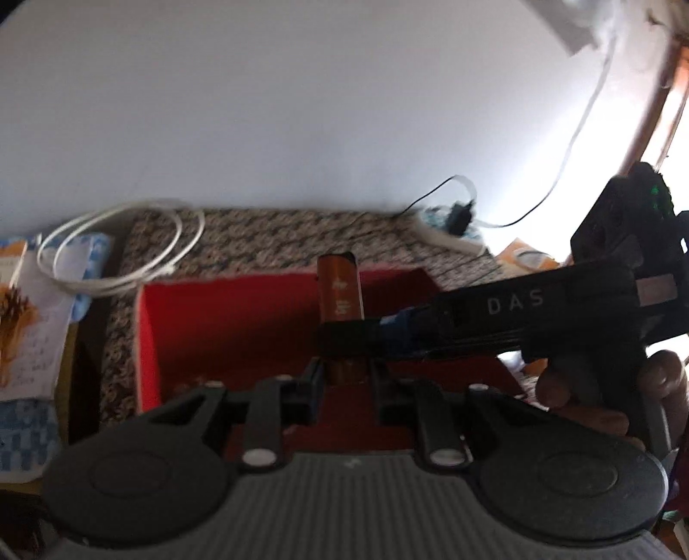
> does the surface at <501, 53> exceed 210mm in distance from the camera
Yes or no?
Yes
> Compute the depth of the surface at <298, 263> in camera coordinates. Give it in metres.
About 0.498m
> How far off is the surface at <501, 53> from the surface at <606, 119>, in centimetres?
About 64.8cm
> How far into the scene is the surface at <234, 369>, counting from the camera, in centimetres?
About 31.7cm
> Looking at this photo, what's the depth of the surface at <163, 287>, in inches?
About 8.6in
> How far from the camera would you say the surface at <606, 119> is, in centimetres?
About 78.3cm
